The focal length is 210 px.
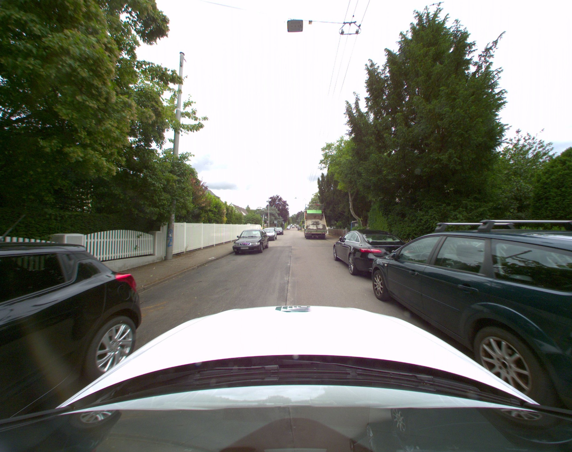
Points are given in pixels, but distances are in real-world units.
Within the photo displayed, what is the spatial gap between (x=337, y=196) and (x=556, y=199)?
2030 cm

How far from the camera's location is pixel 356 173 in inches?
464

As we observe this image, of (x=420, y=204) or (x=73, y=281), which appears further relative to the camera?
(x=420, y=204)

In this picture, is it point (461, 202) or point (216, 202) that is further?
point (216, 202)

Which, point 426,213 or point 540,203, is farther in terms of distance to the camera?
point 426,213

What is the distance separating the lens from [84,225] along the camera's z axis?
6383mm

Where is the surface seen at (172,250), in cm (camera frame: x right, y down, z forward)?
(-534, 116, 976)

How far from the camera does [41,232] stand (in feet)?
17.4

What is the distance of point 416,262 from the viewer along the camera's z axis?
10.9 ft

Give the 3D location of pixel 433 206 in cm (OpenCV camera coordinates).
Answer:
(652, -82, 975)

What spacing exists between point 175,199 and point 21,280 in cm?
646

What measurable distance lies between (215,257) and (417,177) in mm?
11287

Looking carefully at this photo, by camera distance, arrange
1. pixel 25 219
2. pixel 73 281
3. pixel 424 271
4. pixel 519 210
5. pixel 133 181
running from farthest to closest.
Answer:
pixel 519 210, pixel 133 181, pixel 25 219, pixel 424 271, pixel 73 281

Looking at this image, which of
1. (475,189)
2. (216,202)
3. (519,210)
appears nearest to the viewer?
(475,189)

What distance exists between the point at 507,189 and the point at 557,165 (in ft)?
7.27

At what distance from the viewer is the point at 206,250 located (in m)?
13.1

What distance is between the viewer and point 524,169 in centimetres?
959

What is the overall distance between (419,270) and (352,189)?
20.5m

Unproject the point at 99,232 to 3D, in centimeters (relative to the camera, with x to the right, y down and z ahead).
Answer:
(-609, 26, 685)

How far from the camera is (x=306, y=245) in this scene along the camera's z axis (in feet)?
55.3

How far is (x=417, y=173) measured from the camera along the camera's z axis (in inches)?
410

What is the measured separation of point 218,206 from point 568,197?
55.5 feet

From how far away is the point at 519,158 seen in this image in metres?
10.2
